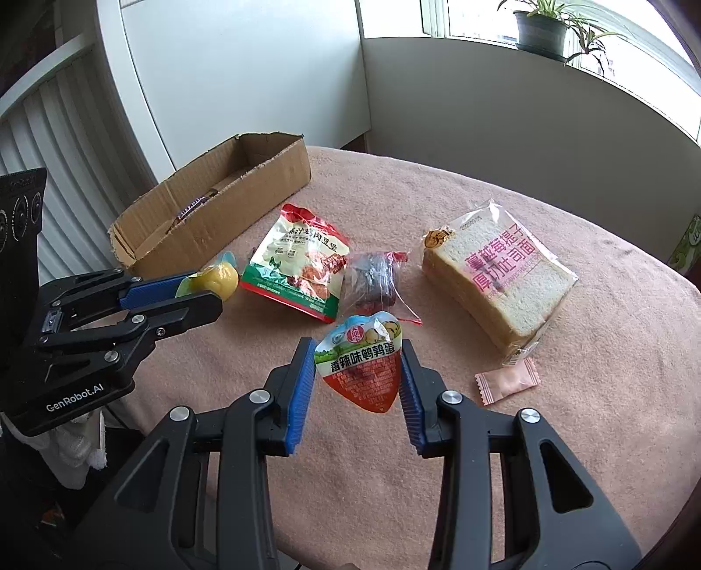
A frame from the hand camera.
Seen from the camera, pixel (346, 94) lies at a depth of 24.9 inches.
The distance between the lens and pixel (338, 502) is 4.6 inches.
Comparing how far pixel (472, 271) and pixel (523, 185) are from the camera, the nearer is pixel (472, 271).
Looking through the camera, pixel (384, 248) is about 9.7 inches away.
Pixel (271, 173) appears at a camera distance of 10.9 inches.
The real-world distance between pixel (472, 271) and pixel (142, 353) is approximately 7.9 inches.
The estimated depth of pixel (142, 353) from the camera is 3.5 inches.
Between pixel (384, 248) and pixel (523, 185), the distance is 25.2 inches.
